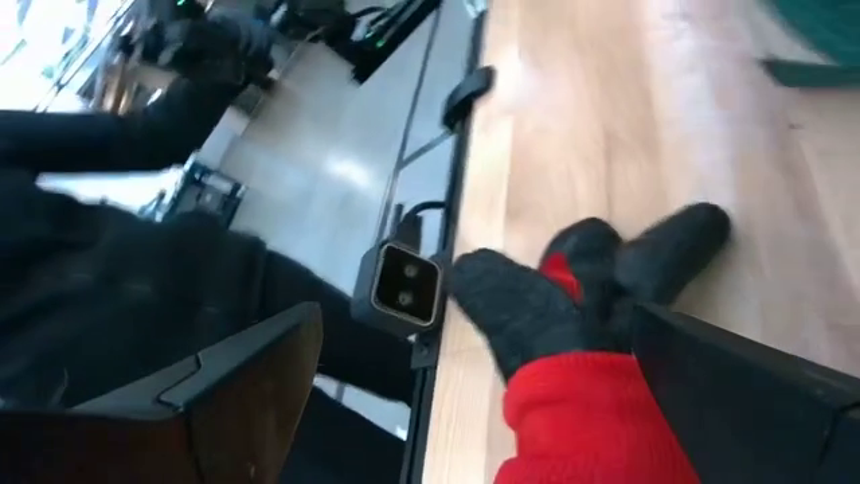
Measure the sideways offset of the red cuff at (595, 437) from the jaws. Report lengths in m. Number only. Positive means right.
0.032
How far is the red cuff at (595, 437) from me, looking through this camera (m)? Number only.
0.112
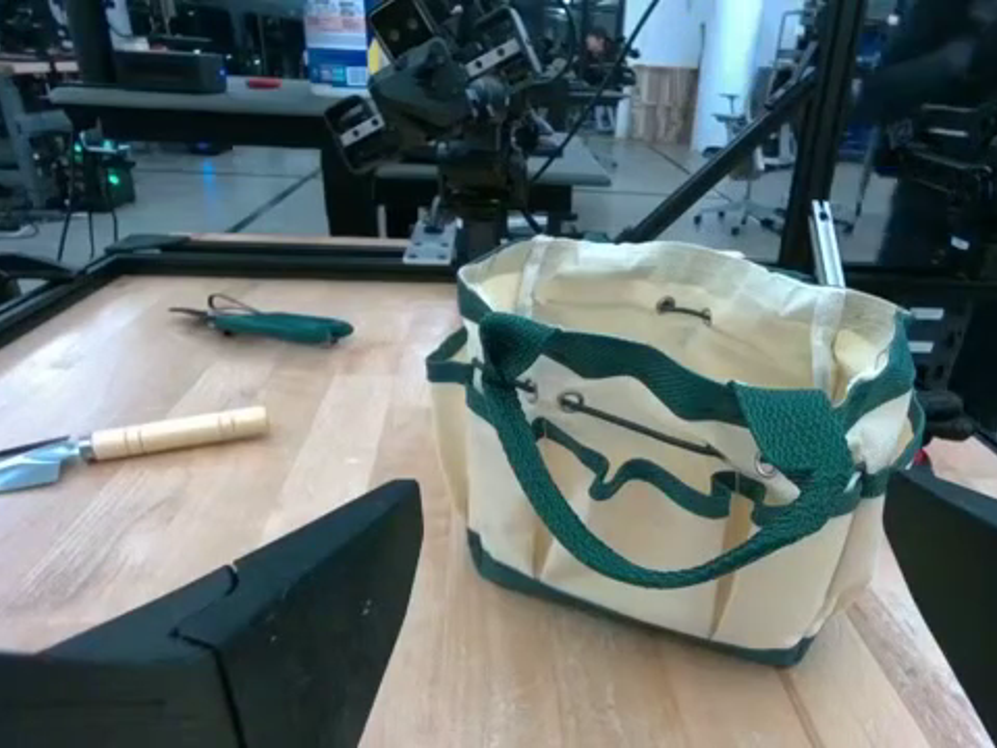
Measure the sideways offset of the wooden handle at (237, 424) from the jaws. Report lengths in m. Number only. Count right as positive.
-0.229
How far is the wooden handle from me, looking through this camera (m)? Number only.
0.416
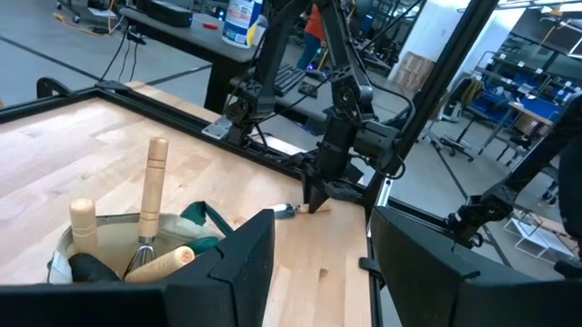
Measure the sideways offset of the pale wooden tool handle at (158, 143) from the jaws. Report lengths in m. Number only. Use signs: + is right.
-0.134
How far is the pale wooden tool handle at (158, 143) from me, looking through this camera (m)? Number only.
0.269
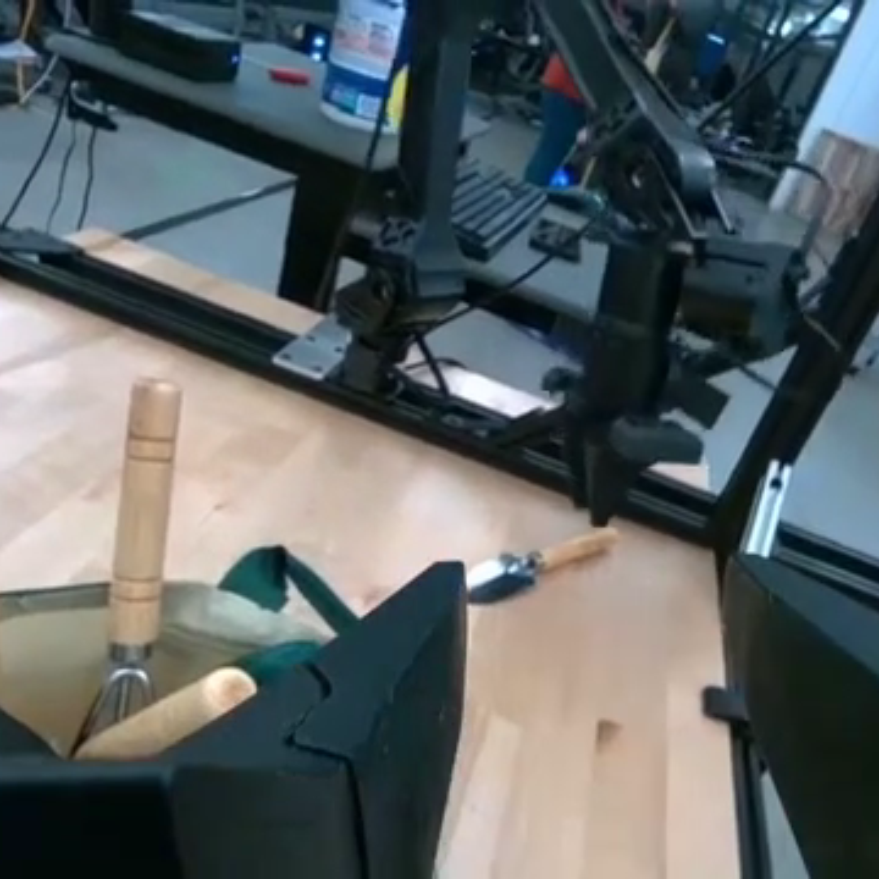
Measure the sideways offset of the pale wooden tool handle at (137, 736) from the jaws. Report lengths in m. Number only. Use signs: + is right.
-0.114
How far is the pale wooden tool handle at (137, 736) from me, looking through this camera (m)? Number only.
0.215
